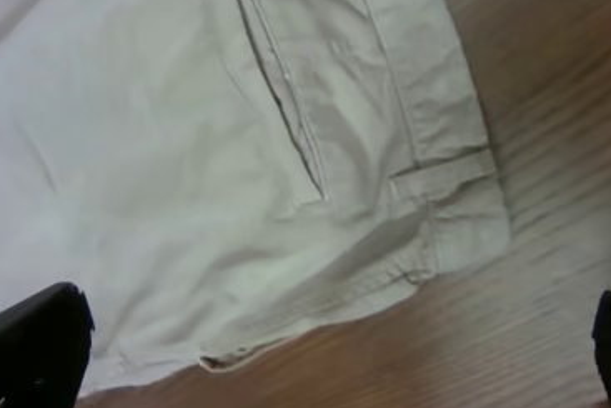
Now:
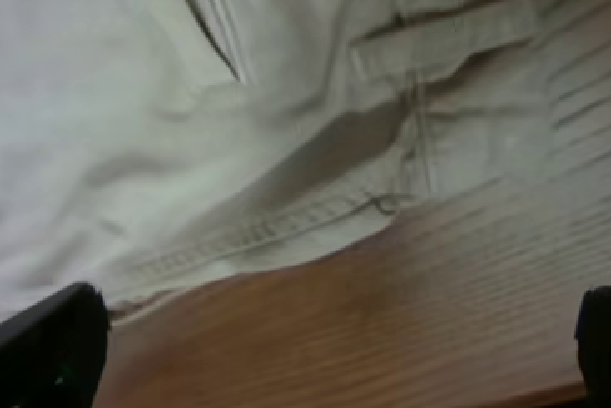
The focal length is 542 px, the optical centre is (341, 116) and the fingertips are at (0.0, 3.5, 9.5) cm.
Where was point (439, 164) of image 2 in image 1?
[443, 250]
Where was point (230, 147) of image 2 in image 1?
[315, 240]
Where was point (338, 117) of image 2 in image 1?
[382, 222]
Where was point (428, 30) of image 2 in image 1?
[434, 170]
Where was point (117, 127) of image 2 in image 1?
[243, 229]
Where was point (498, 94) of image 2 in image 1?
[476, 206]
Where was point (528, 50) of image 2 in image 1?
[491, 180]
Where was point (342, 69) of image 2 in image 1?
[384, 192]
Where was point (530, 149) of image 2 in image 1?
[498, 239]
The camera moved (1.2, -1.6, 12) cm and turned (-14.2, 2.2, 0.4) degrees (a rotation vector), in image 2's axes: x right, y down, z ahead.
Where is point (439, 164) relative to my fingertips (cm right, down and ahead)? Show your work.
Match in image 1: (443, 250)
Lens distortion: small
Corrected for the turn = (443, 250) rotated by (14.2, -2.2, -0.4) degrees = (419, 112)
Parallax in y = 112 - 164 = -52 px
Pixels from centre = 112 - 116 = -4 px
Depth = (focal length · move down - pixels from centre · move ahead) / parallax = (542 · (-1.6) - (-4) · 12) / (-52) = (-867.2 - (-48)) / (-52) = -819.2 / (-52) = 15.8 cm
Right of the camera = (x - centre x) · depth / focal length = (439 - 341) · 15.8 / 542 = 2.9 cm
Down from the camera = (y - centre y) · depth / focal length = (164 - 116) · 15.8 / 542 = 1.4 cm
From the fingertips = (right, down, depth) - fingertips = (2.9, 1.4, 15.8) - (0.0, 3.5, 9.5) = (2.9, -2.1, 6.3) cm
Between the fingers? no
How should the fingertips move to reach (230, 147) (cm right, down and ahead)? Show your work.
Match in image 1: (315, 240)
Lens distortion: small
Corrected for the turn = (315, 240) rotated by (14.2, -2.2, -0.4) degrees = (295, 104)
Parallax in x = 295 - 230 = 65 px
Pixels from centre = 295 - 341 = -46 px
Depth = (focal length · move right - pixels from centre · move ahead) / parallax = (542 · 1.2 - (-46) · 12) / 65 = (650.4 - (-552)) / 65 = 1202.4 / 65 = 18.5 cm
Right of the camera = (x - centre x) · depth / focal length = (230 - 341) · 18.5 / 542 = -3.8 cm
Down from the camera = (y - centre y) · depth / focal length = (147 - 116) · 18.5 / 542 = 1.1 cm
From the fingertips = (right, down, depth) - fingertips = (-3.8, 1.1, 18.5) - (0.0, 3.5, 9.5) = (-3.8, -2.4, 9.0) cm
Between the fingers? no
